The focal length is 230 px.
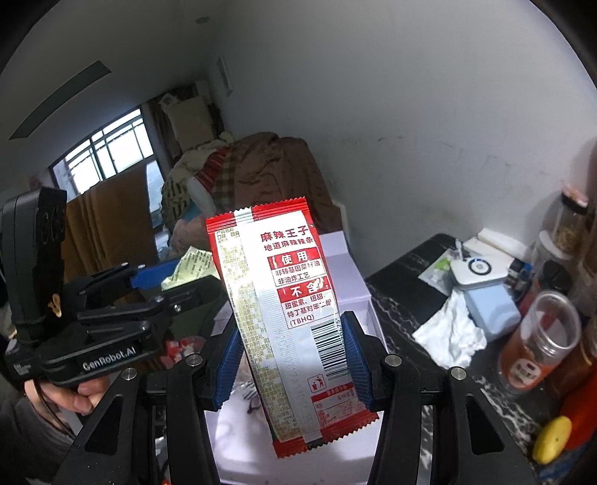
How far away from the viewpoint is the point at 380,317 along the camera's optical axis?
0.321m

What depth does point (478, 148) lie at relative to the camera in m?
0.288

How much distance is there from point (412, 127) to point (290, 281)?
0.500 m

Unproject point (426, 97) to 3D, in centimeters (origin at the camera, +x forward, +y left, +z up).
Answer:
(33.0, -26.9, 32.2)

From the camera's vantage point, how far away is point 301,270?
0.378 ft

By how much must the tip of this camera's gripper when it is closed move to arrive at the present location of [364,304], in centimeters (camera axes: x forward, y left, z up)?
(16.0, -9.1, -2.9)

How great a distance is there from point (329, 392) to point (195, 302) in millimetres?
102

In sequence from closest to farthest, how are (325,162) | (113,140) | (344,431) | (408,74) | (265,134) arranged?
(344,431) → (408,74) → (265,134) → (325,162) → (113,140)

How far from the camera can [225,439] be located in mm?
208

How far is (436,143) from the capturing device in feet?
1.225

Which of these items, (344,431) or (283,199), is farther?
(283,199)

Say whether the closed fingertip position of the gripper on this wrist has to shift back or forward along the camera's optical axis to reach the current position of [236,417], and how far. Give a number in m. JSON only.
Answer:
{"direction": "forward", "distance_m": 0.105}

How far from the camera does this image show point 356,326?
0.336 feet

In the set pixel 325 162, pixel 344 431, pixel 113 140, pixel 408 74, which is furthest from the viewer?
pixel 113 140

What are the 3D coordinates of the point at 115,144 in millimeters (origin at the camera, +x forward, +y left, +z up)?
(2849, 3264, 2014)

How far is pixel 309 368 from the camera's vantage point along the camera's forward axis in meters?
0.102

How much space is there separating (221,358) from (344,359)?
6.0 centimetres

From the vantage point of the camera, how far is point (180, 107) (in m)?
2.175

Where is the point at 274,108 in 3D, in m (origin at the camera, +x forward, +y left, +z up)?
(1.002, 0.107, 0.753)

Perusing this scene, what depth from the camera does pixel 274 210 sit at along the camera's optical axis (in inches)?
4.99

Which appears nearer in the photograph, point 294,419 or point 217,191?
point 294,419

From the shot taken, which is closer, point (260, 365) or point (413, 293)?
point (260, 365)

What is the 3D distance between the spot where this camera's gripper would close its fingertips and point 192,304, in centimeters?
7.1

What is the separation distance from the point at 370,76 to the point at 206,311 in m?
1.162

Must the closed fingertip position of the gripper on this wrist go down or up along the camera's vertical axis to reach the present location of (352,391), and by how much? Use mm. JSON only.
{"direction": "down", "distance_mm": 34}

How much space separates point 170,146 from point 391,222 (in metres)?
3.098

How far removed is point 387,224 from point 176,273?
2.087ft
